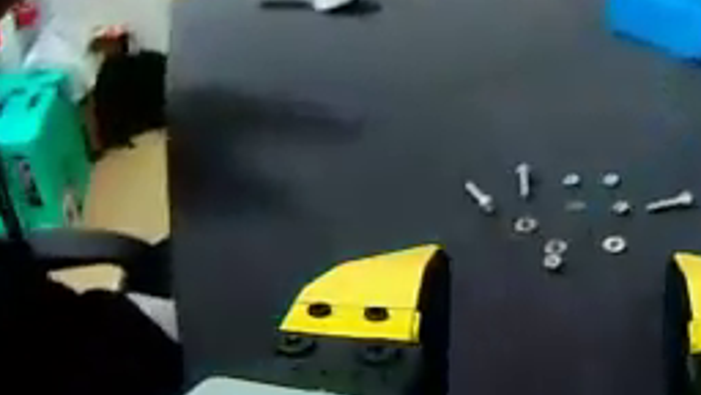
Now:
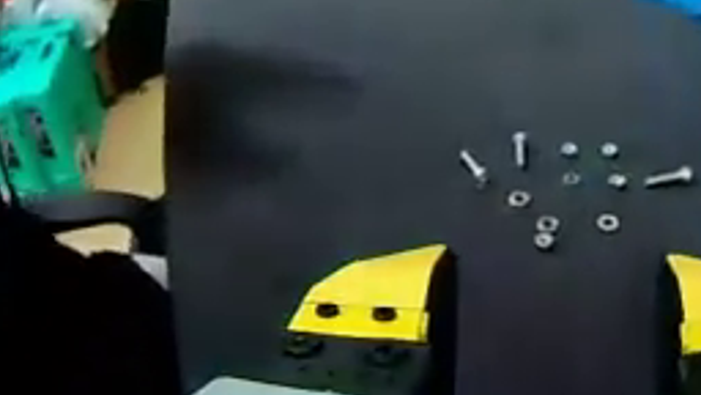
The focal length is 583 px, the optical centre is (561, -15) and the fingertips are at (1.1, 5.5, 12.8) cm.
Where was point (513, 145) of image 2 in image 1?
[516, 177]
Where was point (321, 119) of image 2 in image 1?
[324, 156]
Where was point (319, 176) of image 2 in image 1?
[324, 210]
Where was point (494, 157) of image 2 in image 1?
[498, 188]
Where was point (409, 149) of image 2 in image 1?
[414, 182]
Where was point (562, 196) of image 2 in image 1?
[568, 221]
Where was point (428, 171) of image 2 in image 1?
[434, 201]
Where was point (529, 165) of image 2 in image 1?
[534, 195]
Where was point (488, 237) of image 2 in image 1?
[497, 260]
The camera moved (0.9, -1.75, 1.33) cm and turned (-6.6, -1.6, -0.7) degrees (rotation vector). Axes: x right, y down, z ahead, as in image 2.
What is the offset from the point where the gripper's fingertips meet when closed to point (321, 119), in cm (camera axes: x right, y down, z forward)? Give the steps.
In image 1: (324, 156)
Lens distortion: too large to triangulate
Depth ~ 32.1 cm
Right of the camera ~ -14.4 cm
Down from the camera ~ 8.0 cm
From the fingertips = (right, down, depth) - fingertips = (-14.4, 8.0, 32.1) - (1.1, 5.5, 12.8) = (-15.5, 2.5, 19.3) cm
Is that point where the fingertips would close? no
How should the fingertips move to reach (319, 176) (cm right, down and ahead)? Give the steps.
In image 1: (324, 210)
Lens distortion: too large to triangulate
Depth ~ 27.4 cm
Right of the camera ~ -12.7 cm
Down from the camera ~ 10.0 cm
From the fingertips = (right, down, depth) - fingertips = (-12.7, 10.0, 27.4) - (1.1, 5.5, 12.8) = (-13.8, 4.5, 14.6) cm
Is that point where the fingertips would close? no
